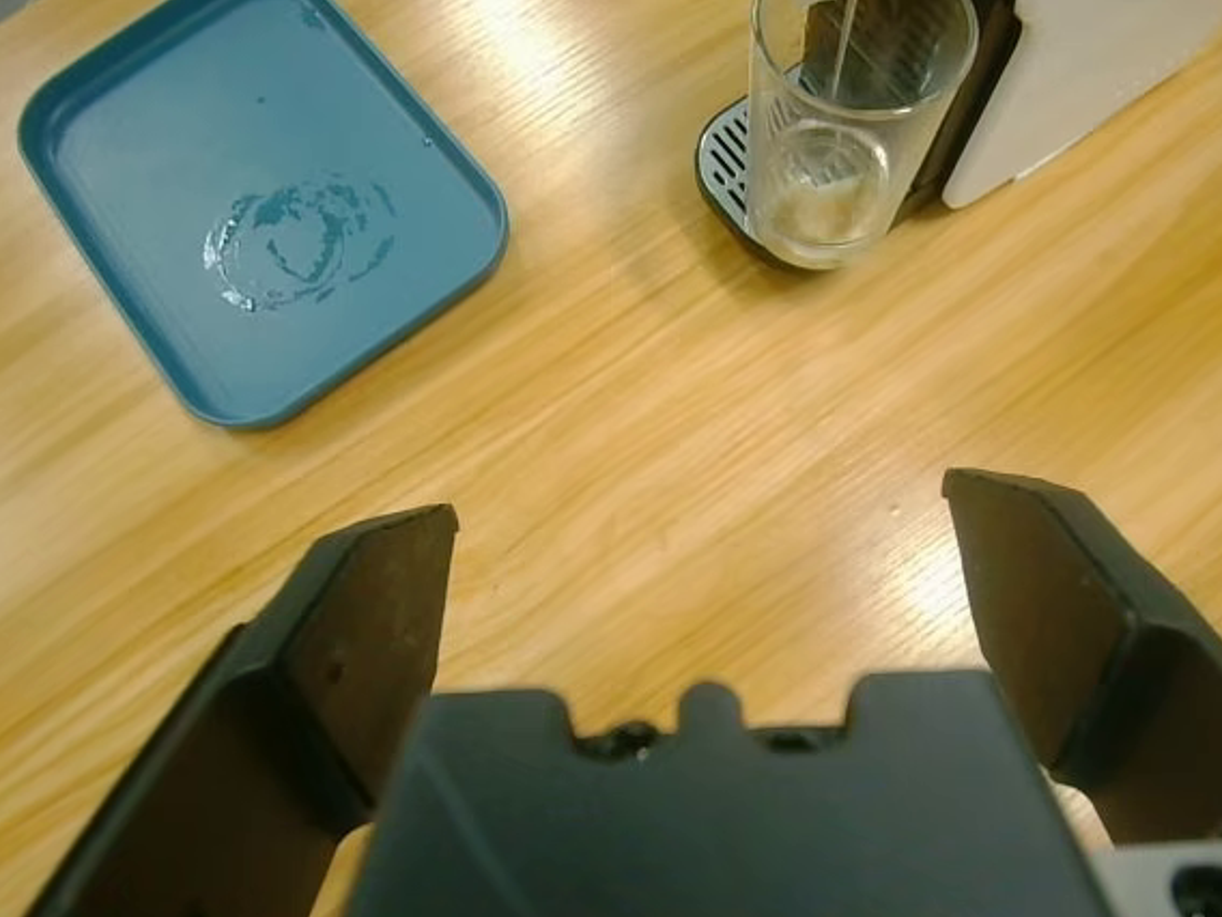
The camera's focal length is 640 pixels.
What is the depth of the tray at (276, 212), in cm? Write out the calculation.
Physical span ≈ 17.1 cm
Edge pixels: (110, 291), (403, 84)
Span in pixels = sqrt((403 - 110)^2 + (291 - 84)^2) = 359 px
Distance from the camera = focal length * physical span / span in pixels = 640 * 17.1 / 359 = 30.5 cm
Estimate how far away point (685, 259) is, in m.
0.304
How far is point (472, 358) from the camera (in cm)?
29.5
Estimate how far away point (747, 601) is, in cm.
27.7
